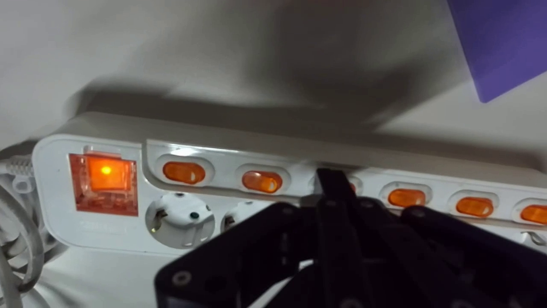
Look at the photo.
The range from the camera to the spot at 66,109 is 0.184 m.
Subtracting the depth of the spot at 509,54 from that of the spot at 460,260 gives -0.076 m.
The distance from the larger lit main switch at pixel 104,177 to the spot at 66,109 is 0.059 m.
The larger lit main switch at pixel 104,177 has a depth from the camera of 0.158 m.
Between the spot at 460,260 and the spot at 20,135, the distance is 0.237 m.
